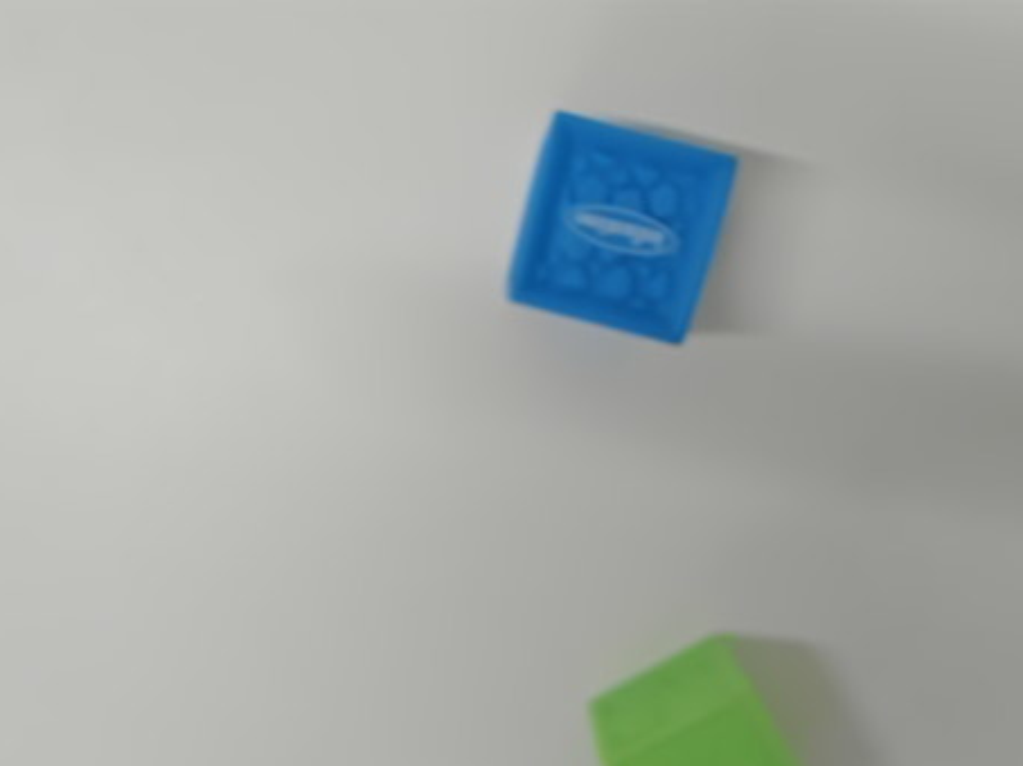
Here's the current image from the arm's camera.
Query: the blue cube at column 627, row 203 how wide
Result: Roughly 0.055 metres
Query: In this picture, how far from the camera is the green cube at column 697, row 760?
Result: Roughly 0.364 metres
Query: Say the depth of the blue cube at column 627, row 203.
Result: Roughly 0.327 metres
